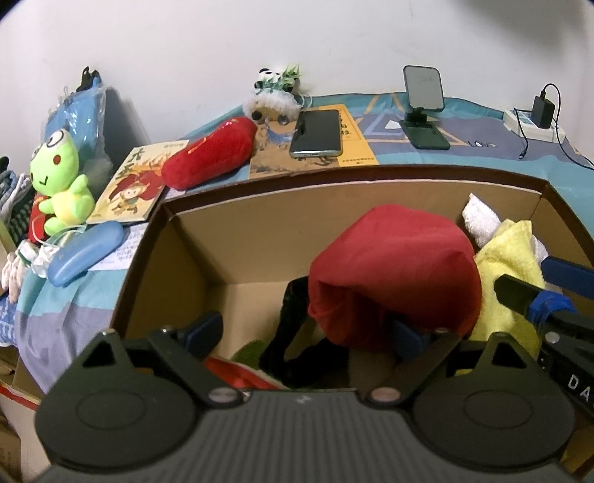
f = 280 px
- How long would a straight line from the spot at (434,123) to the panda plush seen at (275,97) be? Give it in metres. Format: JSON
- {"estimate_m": 0.297}
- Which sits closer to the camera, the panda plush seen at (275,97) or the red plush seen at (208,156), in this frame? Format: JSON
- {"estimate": "red plush"}
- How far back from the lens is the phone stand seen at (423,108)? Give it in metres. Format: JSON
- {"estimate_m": 0.378}
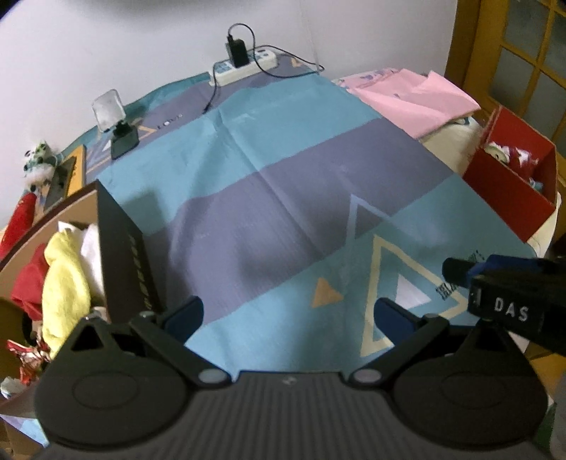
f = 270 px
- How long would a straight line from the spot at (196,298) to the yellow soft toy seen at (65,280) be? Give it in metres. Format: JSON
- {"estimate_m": 0.206}
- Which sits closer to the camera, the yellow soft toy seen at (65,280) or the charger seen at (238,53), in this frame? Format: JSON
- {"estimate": "yellow soft toy"}
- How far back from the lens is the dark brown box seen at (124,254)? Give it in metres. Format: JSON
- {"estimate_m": 0.230}
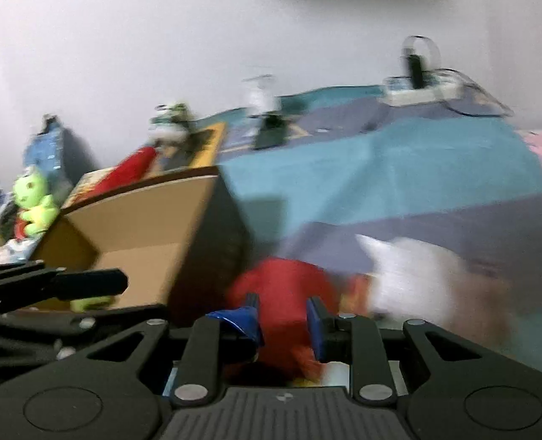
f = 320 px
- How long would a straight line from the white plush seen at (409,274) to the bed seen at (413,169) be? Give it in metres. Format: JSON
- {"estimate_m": 0.247}
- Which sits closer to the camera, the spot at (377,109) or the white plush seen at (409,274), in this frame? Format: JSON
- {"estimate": "white plush seen at (409,274)"}
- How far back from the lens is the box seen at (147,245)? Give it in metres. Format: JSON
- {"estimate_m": 0.458}
